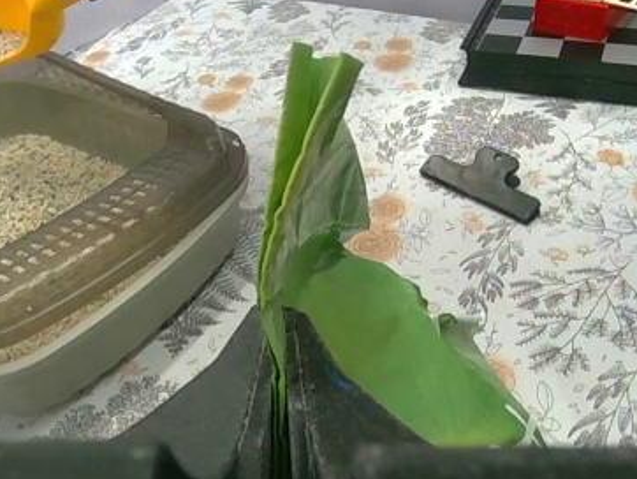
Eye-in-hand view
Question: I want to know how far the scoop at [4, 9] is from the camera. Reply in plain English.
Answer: Looks like 0.478m.

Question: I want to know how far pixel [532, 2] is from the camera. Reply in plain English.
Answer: Looks like 0.703m.

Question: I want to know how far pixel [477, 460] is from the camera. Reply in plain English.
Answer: Looks like 0.034m.

